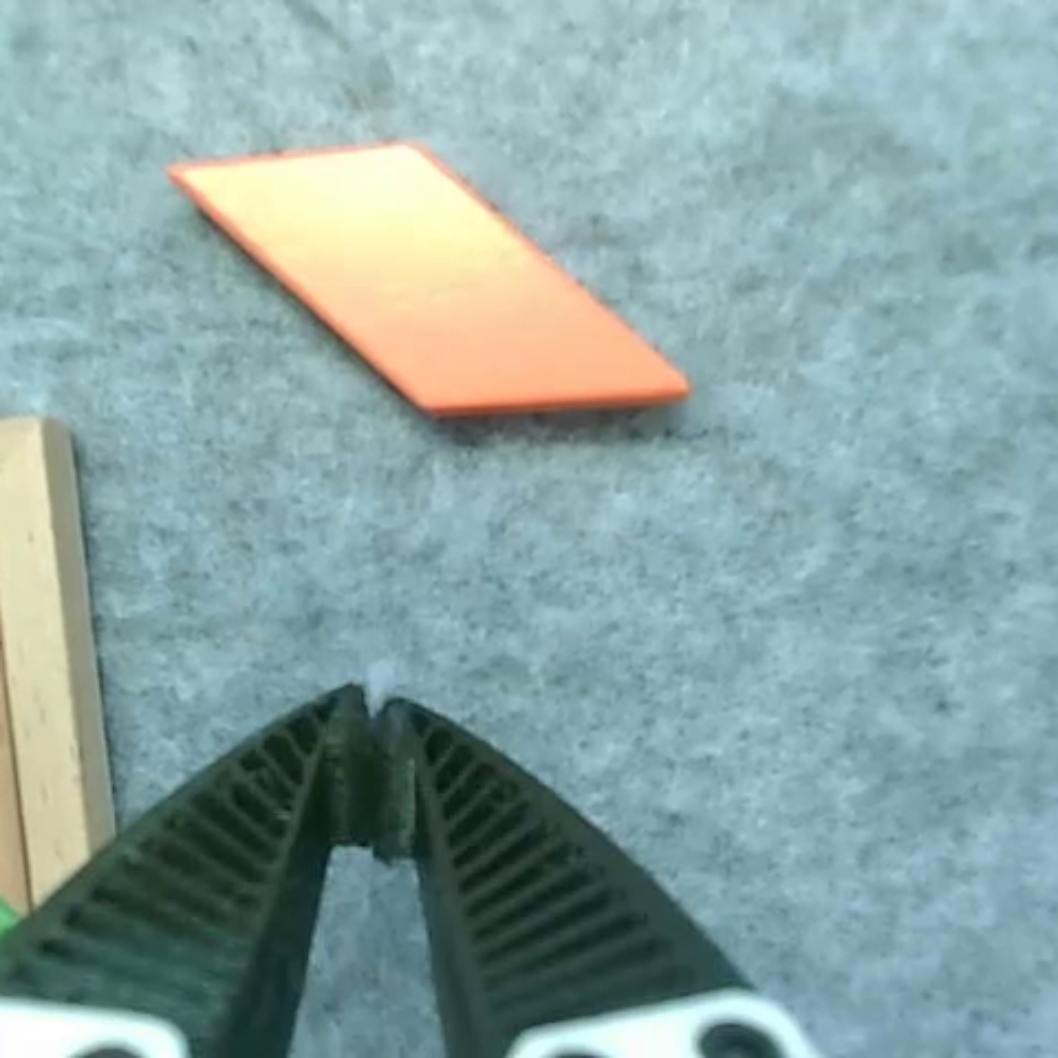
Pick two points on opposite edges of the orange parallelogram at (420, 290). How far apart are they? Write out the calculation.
Real size ≈ 2.5 cm
Edges: (363, 356), (490, 210)
Size in pixels = √((490 − 363)² + (356 − 210)²) = 194 px
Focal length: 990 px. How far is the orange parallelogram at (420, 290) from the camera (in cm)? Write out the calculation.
Distance = focal length × real size ÷ size in pixels = 990 × 2.5 ÷ 194 = 12.8 cm
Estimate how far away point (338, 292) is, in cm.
13.2
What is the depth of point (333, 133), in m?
0.141
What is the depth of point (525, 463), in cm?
13.9
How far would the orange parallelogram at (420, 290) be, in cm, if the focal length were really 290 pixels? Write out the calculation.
Distance = focal length × real size ÷ size in pixels = 290 × 2.5 ÷ 194 = 3.7 cm
